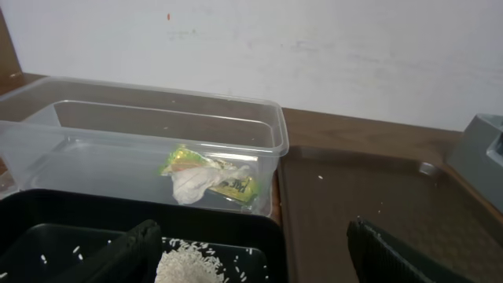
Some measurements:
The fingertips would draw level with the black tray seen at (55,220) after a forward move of 13.3 cm.
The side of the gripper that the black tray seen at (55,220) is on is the left.
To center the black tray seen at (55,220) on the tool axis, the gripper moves 21.0 cm to the left and 12.1 cm down.
